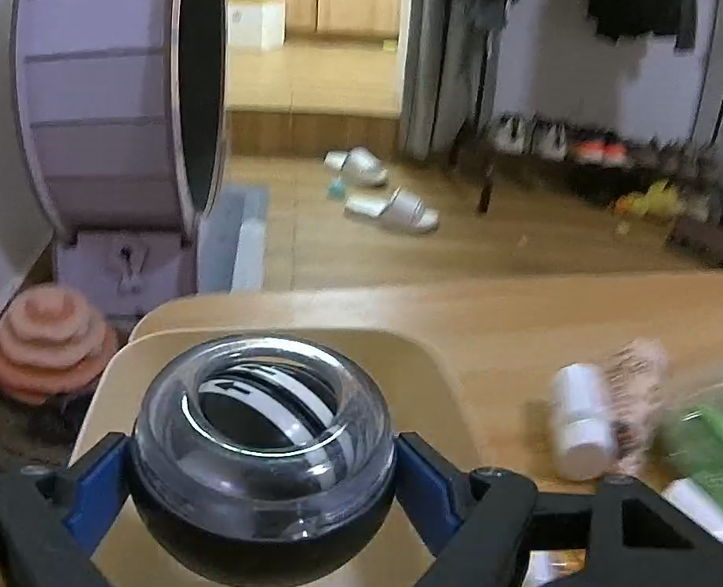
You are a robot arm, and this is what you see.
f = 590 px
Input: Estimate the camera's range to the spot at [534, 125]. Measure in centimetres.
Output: 185.5 cm
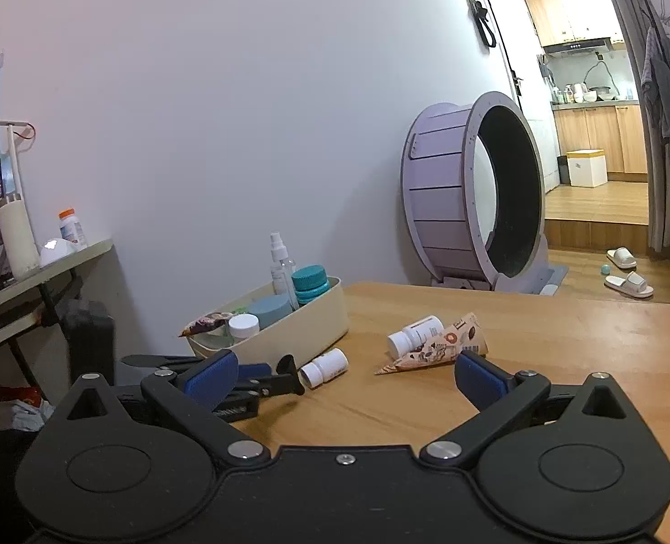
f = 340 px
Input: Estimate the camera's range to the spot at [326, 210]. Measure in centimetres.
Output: 115.3 cm
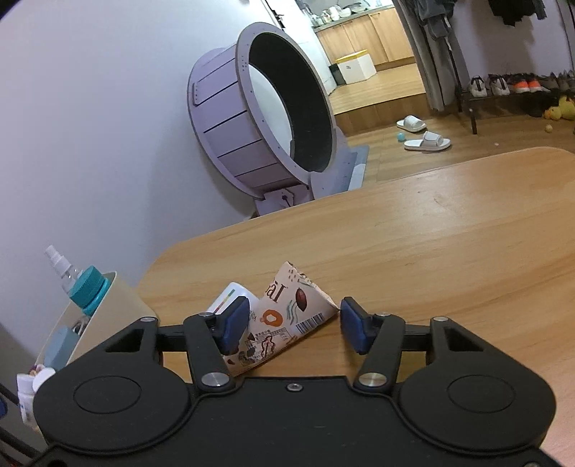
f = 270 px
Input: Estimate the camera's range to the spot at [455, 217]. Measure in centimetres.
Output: 17.8 cm
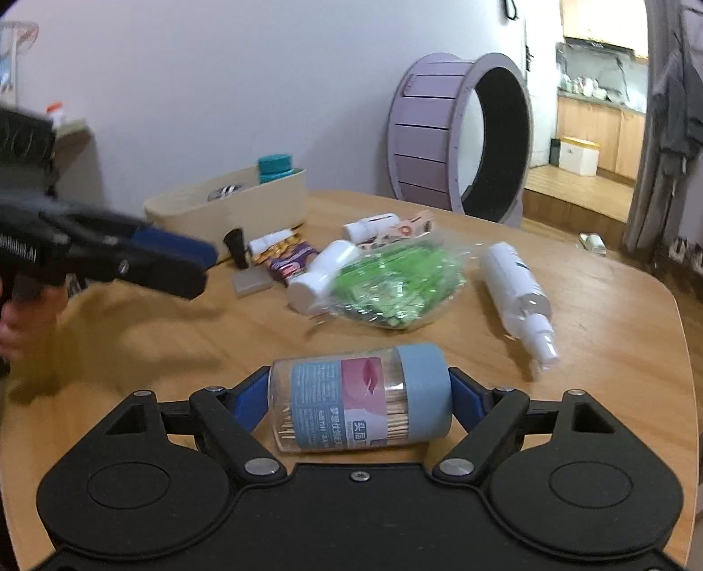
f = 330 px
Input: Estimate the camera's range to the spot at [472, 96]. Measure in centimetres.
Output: 140.6 cm
